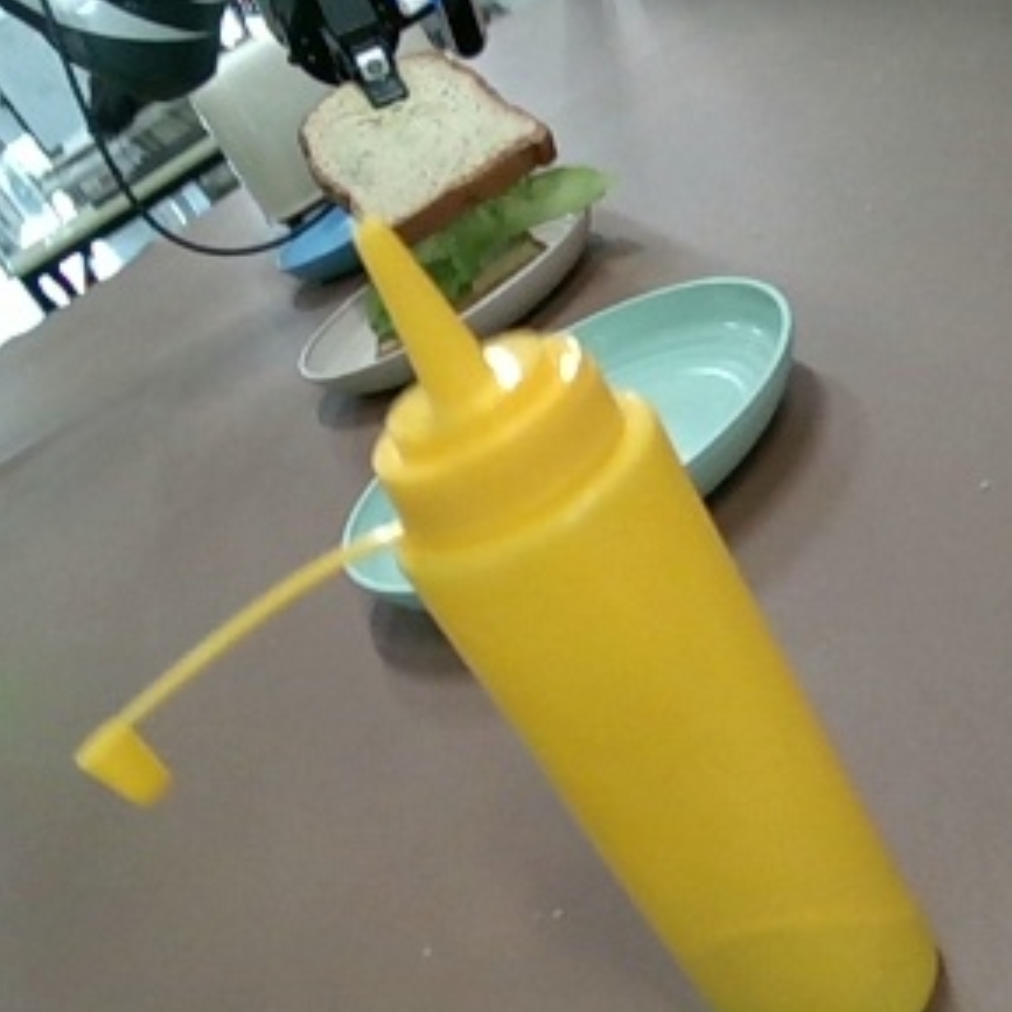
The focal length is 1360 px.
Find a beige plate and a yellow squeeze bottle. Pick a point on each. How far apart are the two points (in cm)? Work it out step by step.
Beige plate: pixel (341, 355), depth ~ 80.8 cm
Yellow squeeze bottle: pixel (569, 555), depth ~ 19.8 cm
Offset across the image ~ 22.1 cm
Depth offset = 80.8 - 19.8 = 61.0 cm
Distance = sqrt(offset across the image**2 + depth offset**2) = sqrt(22.1**2 + 61.0**2) = 64.9 cm
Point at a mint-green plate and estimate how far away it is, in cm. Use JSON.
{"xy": [698, 351], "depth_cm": 55.8}
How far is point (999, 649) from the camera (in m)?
0.341
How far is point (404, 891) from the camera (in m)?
0.388
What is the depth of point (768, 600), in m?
0.410
